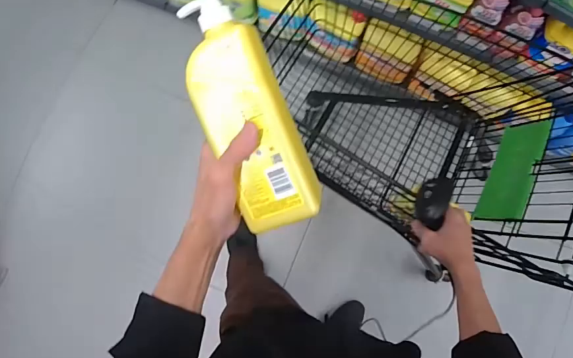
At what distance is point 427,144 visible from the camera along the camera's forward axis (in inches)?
44.32

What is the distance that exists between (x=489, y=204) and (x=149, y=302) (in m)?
0.766

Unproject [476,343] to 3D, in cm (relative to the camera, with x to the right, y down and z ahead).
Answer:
(23.2, 22.3, 45.2)

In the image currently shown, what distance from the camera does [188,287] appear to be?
0.429m

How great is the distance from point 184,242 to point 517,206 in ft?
2.414

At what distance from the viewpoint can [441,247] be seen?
1.905 feet

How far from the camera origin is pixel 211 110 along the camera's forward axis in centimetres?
40.1

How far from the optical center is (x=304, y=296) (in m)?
1.445

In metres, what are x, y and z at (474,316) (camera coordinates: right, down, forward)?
(0.256, 0.206, 0.512)

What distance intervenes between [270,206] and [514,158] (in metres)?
0.709

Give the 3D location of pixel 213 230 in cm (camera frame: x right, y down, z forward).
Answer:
(-7.7, 5.6, 42.5)

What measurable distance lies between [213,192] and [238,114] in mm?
83

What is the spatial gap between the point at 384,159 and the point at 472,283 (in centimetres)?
60.6

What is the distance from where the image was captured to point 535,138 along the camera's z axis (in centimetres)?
83.4

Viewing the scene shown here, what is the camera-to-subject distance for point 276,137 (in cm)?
40.7

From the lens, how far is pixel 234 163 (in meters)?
0.399

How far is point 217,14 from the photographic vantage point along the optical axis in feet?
1.307
